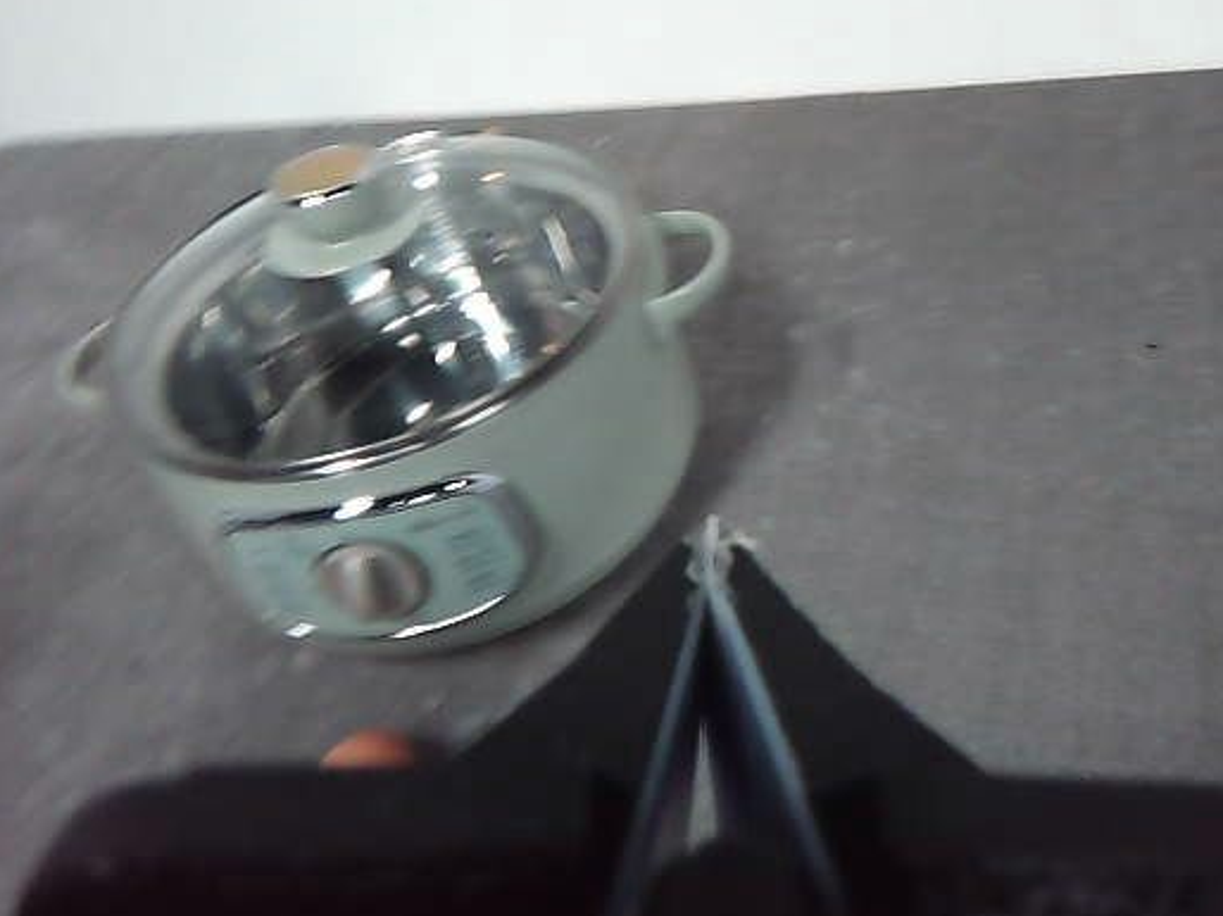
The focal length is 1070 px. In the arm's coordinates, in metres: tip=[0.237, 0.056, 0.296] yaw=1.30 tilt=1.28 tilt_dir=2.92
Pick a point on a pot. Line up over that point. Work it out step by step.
Pot: at (581, 455)
Where the gripper would land: below the image
Gap right in the image ~ -0.082 m
Gap up in the image ~ 0.225 m
Image right, in the arm's axes = (cos(yaw), sin(yaw)) = (cos(1.30), sin(1.30)) = (0.267, 0.964)
Image up, in the arm's axes = (-sin(yaw), cos(yaw)) = (-0.964, 0.267)
Move = gap right * image right + gap up * image up = -0.082 * (0.267, 0.964) + 0.225 * (-0.964, 0.267) = (-0.239, -0.019) m
Target = tip + move = (0.237, 0.056) + (-0.239, -0.019) = (-0.002, 0.037) m
Length of the move = sqrt((-0.239)**2 + (-0.019)**2) = 0.240 m
Lined up to begin with (within 0.02 m)? 0.240 >= 0.02, so no
